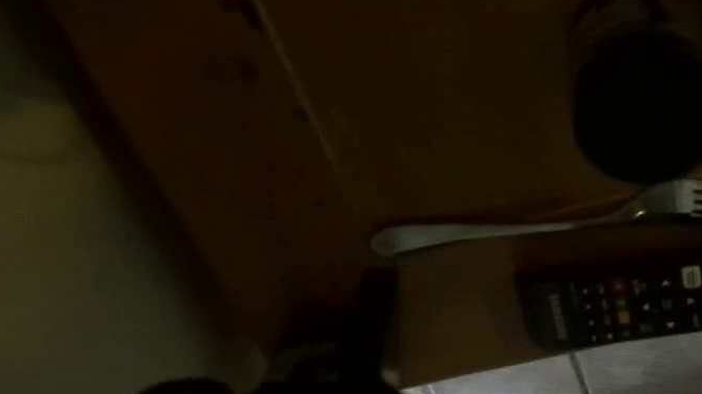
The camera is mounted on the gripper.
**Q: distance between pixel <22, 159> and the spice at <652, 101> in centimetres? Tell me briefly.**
26.1 centimetres

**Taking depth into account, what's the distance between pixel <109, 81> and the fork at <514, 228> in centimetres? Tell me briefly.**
Roughly 18.4 centimetres in a straight line.

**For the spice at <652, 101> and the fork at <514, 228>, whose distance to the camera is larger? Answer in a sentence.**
The fork is the farther one.

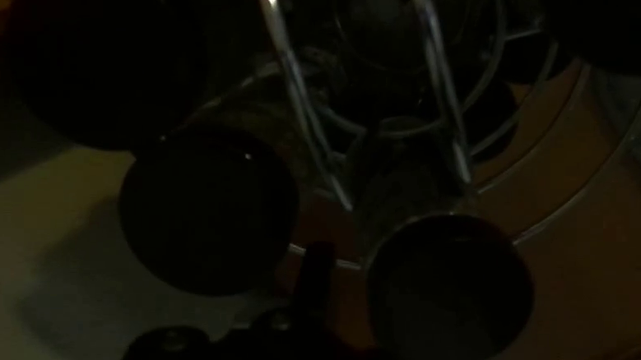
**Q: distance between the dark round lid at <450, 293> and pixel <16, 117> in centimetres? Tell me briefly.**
29.9 centimetres

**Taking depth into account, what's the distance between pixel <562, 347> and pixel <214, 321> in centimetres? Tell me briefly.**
Roughly 24.2 centimetres in a straight line.

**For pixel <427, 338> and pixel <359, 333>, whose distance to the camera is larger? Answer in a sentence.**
Pixel <359, 333> is the farther one.

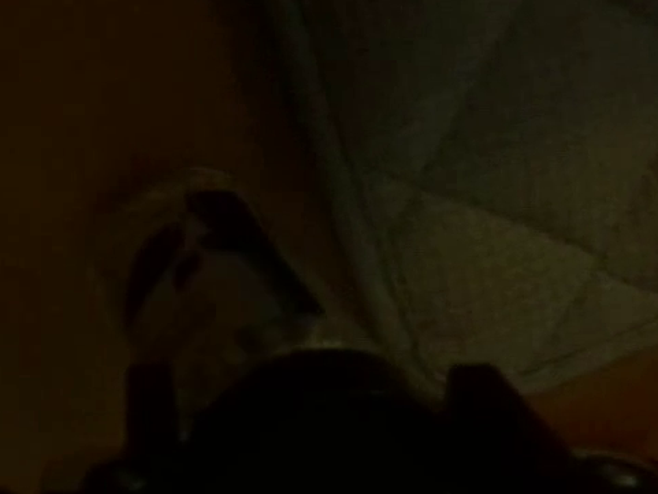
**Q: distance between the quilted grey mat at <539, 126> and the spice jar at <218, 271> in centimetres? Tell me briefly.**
9.4 centimetres

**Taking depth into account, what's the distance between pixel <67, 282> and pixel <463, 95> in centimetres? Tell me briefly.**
Roughly 9.9 centimetres in a straight line.

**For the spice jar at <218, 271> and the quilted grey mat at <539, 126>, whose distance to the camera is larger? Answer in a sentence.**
The quilted grey mat is the farther one.

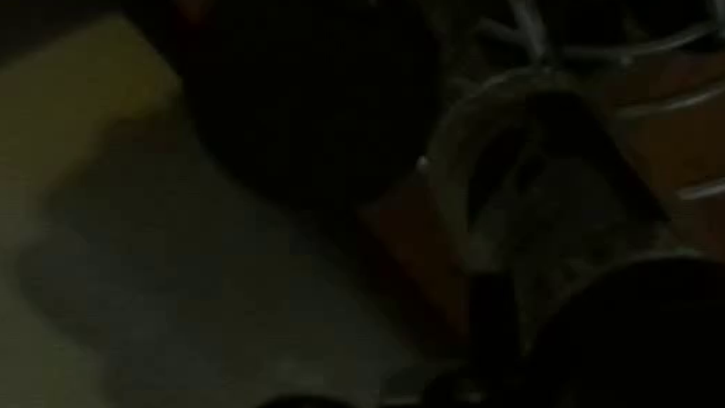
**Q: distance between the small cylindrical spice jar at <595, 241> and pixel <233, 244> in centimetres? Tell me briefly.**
27.2 centimetres

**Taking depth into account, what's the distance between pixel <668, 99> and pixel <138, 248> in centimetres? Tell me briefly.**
Roughly 21.0 centimetres in a straight line.

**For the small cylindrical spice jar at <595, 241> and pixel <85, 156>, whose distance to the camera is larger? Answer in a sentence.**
Pixel <85, 156> is the farther one.

